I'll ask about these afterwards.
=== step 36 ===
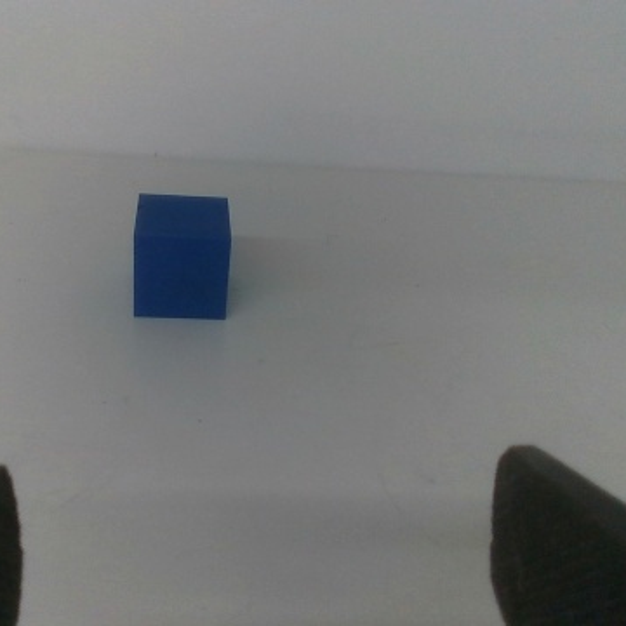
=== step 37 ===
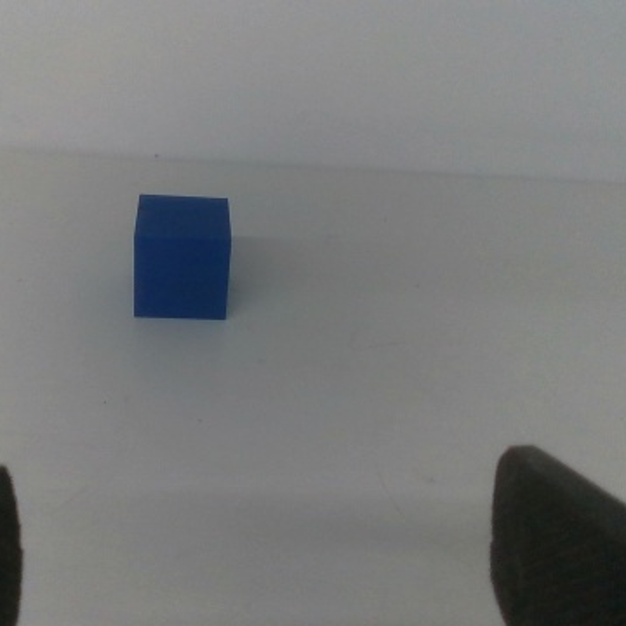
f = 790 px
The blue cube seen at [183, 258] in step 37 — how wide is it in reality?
It measures about 5.0 cm.
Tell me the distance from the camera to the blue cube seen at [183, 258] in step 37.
Maybe 41.5 cm.
